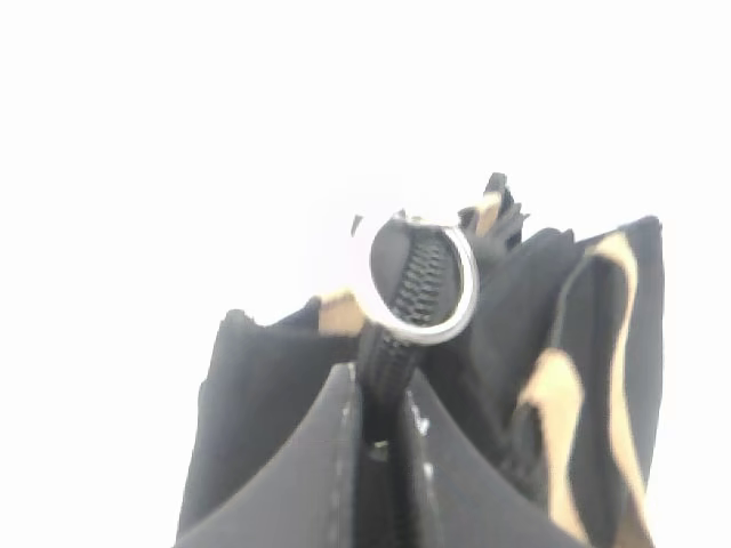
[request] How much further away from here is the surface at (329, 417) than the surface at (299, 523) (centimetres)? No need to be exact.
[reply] 3 cm
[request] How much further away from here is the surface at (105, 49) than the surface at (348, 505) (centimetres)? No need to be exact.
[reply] 38 cm
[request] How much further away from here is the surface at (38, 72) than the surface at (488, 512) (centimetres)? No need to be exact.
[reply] 36 cm
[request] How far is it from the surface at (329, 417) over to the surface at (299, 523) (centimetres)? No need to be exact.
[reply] 3 cm
